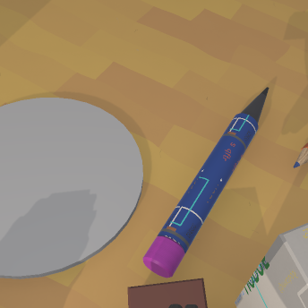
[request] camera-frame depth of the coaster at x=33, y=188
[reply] About 20.7 centimeters
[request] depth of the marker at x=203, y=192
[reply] About 19.2 centimeters
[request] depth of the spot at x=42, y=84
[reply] About 25.2 centimeters
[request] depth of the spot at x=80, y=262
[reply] About 18.8 centimeters
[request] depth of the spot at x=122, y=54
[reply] About 26.8 centimeters
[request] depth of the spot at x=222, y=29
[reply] About 28.5 centimeters
